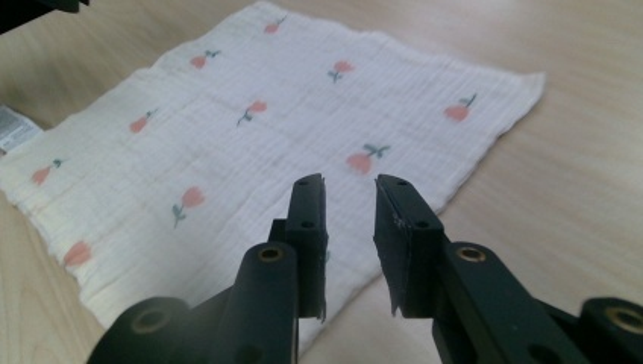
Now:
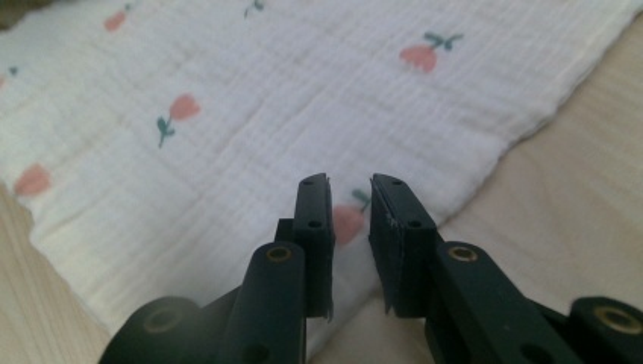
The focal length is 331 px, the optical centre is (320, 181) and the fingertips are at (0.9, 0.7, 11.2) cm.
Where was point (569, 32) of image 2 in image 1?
[457, 148]
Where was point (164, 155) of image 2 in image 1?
[178, 234]
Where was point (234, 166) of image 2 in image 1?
[229, 242]
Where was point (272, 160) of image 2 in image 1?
[256, 237]
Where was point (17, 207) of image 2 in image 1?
[64, 273]
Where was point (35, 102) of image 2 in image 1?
[77, 189]
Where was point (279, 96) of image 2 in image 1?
[262, 190]
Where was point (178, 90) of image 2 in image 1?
[188, 183]
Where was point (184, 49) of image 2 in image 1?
[192, 151]
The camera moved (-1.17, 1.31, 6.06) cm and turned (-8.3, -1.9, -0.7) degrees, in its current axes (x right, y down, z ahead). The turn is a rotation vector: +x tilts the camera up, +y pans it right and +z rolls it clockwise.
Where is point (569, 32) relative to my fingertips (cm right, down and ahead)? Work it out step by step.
Match in image 1: (457, 148)
Lens distortion: small
Without the rotation = (457, 148) rotated by (8.3, 1.9, 0.7) degrees = (474, 99)
Shift in x = 474 - 569 = -95 px
Pixels from centre = 474 - 320 = 154 px
Depth = (focal length * move right - pixels from centre * move ahead) / shift = (331 * (-1.17) - 154 * 6.06) / (-95) = (-387.27 - 933.24) / (-95) = -1320.51 / (-95) = 13.9 cm
Right of the camera = (x - centre x) * depth / focal length = (569 - 320) * 13.9 / 331 = 10.5 cm
Down from the camera = (y - centre y) * depth / focal length = (32 - 181) * 13.9 / 331 = -6.3 cm
From the fingertips = (right, down, depth) - fingertips = (10.5, -6.3, 13.9) - (0.9, 0.7, 11.2) = (9.6, -7.0, 2.7) cm
Is that point where the fingertips would close? no
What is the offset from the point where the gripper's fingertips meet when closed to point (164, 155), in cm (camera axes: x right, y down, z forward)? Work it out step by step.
Match in image 1: (178, 234)
Lens distortion: small
Without the rotation = (178, 234) rotated by (8.3, 1.9, 0.7) degrees = (192, 184)
Shift in y = 184 - 155 = 29 px
Pixels from centre = 184 - 181 = 3 px
Depth = (focal length * move down - pixels from centre * move ahead) / shift = (331 * 1.31 - 3 * 6.06) / 29 = (433.61 - 18.18) / 29 = 415.43 / 29 = 14.3 cm
Right of the camera = (x - centre x) * depth / focal length = (164 - 320) * 14.3 / 331 = -6.7 cm
Down from the camera = (y - centre y) * depth / focal length = (155 - 181) * 14.3 / 331 = -1.1 cm
From the fingertips = (right, down, depth) - fingertips = (-6.7, -1.1, 14.3) - (0.9, 0.7, 11.2) = (-7.6, -1.8, 3.1) cm
Is that point where the fingertips would close? no
